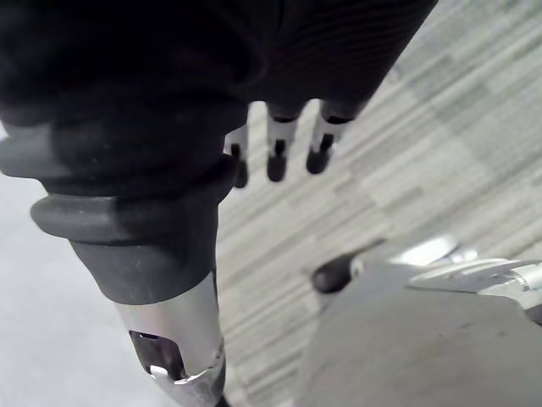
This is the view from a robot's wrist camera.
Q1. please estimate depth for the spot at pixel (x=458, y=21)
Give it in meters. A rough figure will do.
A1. It's about 0.54 meters away.

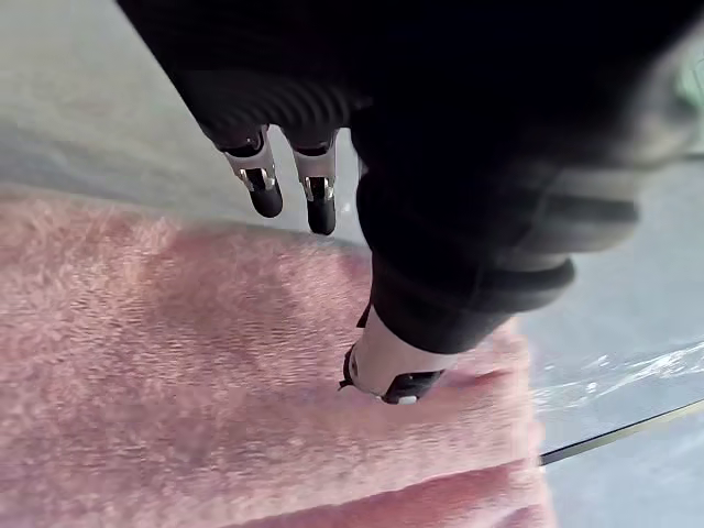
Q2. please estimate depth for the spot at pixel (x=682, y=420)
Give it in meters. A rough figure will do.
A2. It's about 0.26 meters away.

